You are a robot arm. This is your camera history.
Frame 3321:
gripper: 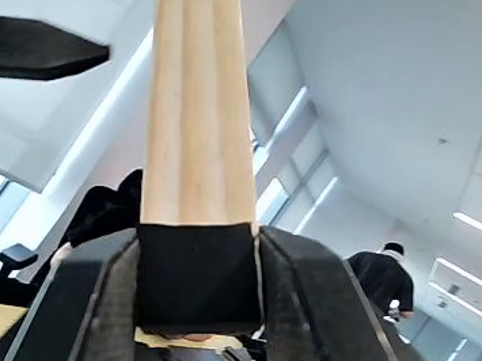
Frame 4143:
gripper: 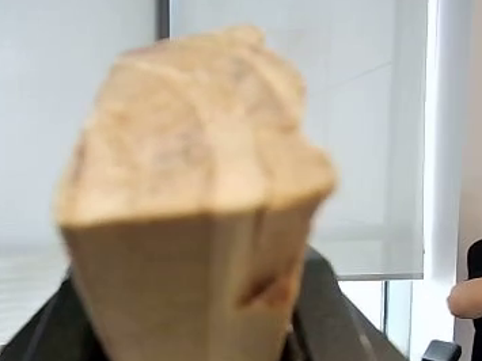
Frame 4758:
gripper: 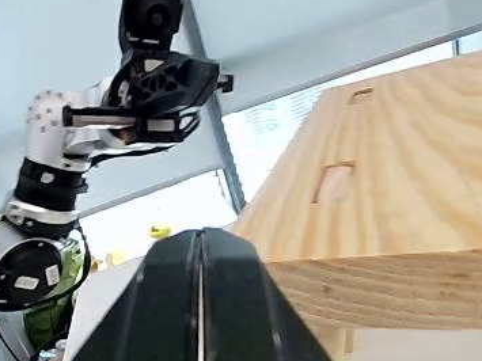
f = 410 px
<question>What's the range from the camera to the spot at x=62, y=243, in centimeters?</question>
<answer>43.3</answer>
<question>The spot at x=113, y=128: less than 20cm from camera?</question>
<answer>no</answer>
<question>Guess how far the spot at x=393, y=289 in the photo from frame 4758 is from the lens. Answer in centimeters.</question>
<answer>14.7</answer>
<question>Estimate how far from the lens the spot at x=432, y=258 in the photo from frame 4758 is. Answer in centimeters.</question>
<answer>13.5</answer>
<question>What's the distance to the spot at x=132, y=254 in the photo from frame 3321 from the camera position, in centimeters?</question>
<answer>8.8</answer>
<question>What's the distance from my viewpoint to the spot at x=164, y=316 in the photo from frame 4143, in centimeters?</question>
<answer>5.7</answer>
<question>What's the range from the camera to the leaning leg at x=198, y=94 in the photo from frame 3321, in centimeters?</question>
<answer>12.4</answer>
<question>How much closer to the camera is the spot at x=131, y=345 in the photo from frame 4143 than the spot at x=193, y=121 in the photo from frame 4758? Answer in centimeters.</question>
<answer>30.8</answer>
